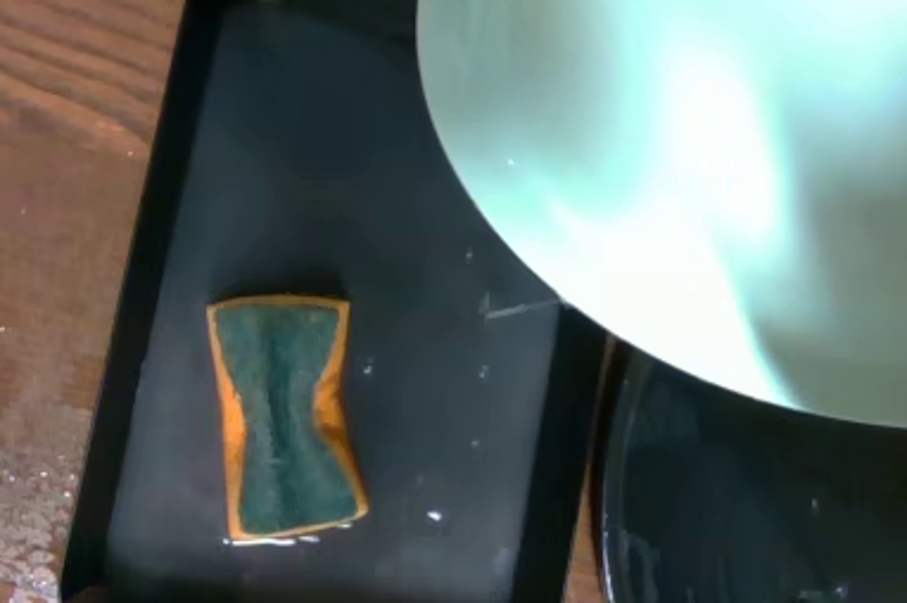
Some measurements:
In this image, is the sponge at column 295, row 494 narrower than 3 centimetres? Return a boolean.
false
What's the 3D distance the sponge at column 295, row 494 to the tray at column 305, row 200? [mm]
123 millimetres or so.
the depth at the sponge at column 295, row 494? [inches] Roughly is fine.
12 inches, roughly.
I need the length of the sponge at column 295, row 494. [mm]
I make the sponge at column 295, row 494 about 92 millimetres.
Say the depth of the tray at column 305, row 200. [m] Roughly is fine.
Its depth is about 0.33 metres.
